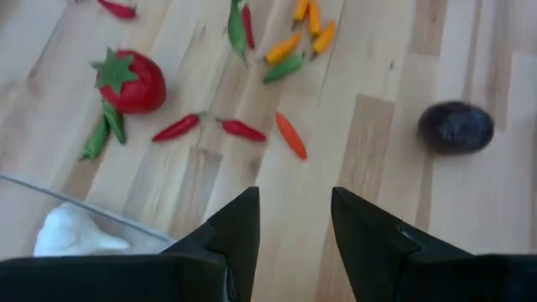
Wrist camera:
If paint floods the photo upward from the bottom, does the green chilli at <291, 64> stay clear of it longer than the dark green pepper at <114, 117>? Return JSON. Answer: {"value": "yes"}
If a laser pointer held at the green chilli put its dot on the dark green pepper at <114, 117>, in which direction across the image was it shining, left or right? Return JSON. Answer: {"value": "left"}
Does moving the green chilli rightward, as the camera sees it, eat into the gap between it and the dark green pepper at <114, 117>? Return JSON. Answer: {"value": "no"}
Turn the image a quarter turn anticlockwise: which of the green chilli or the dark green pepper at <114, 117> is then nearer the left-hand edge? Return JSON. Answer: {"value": "the green chilli"}
